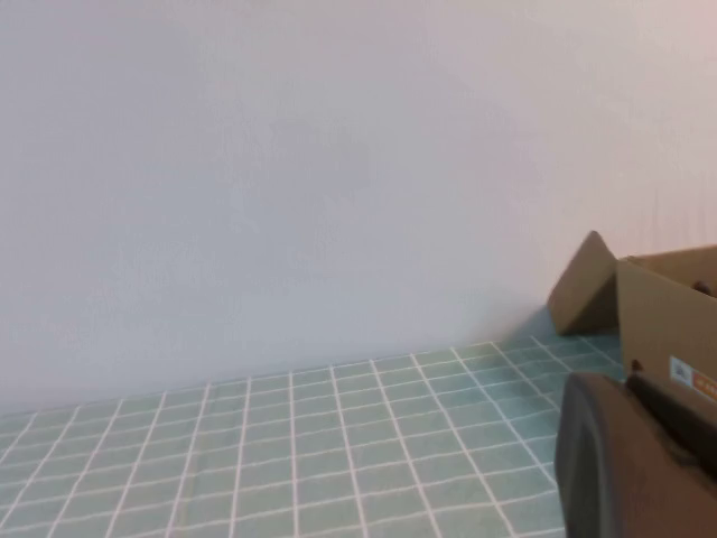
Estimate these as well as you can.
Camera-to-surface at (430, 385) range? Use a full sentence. The distance from the camera to the surface at (430, 385) is 69.0cm.
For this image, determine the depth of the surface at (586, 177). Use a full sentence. In camera coordinates, the surface at (586, 177) has a depth of 74.7cm.
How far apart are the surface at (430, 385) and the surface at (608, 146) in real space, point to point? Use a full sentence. The segment joining the surface at (430, 385) and the surface at (608, 146) has a length of 32.4cm.
